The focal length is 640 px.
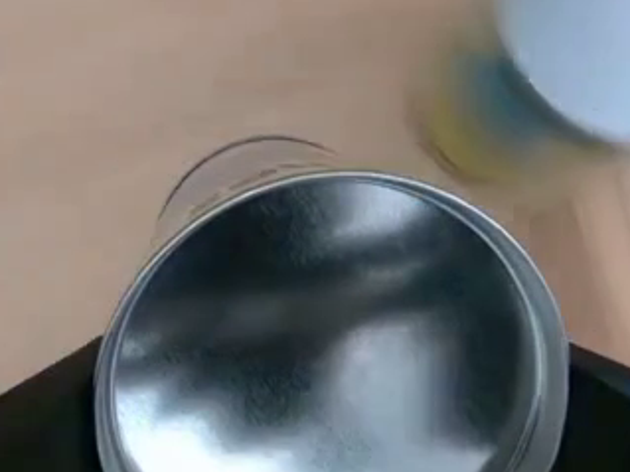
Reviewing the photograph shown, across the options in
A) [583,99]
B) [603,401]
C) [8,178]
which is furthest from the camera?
[8,178]

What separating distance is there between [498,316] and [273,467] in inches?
1.63

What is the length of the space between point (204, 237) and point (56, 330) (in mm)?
172

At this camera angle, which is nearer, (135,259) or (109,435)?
(109,435)

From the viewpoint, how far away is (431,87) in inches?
9.99

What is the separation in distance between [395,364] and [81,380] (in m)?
0.047

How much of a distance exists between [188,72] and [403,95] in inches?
3.32

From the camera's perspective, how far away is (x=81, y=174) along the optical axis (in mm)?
244

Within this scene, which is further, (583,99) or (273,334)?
(583,99)

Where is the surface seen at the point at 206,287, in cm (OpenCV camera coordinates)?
(-1.7, 0.8, 9.7)

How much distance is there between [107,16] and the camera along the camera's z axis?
247mm

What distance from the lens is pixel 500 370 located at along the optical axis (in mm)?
100

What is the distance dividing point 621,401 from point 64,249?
211 mm

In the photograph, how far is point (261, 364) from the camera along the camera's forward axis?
0.323ft

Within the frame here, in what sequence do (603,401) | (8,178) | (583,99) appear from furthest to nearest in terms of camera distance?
(8,178) → (583,99) → (603,401)

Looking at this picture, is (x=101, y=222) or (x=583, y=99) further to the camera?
(x=101, y=222)

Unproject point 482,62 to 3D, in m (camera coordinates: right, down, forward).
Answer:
(0.047, -0.049, 0.184)

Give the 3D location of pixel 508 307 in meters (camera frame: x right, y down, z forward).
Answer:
(0.029, 0.011, 0.098)

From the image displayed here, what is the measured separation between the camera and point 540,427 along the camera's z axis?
0.330ft

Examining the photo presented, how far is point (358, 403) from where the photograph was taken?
0.100 metres

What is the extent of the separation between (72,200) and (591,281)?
0.750 feet

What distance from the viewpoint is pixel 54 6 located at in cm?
24.6

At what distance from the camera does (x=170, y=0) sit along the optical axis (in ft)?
0.815
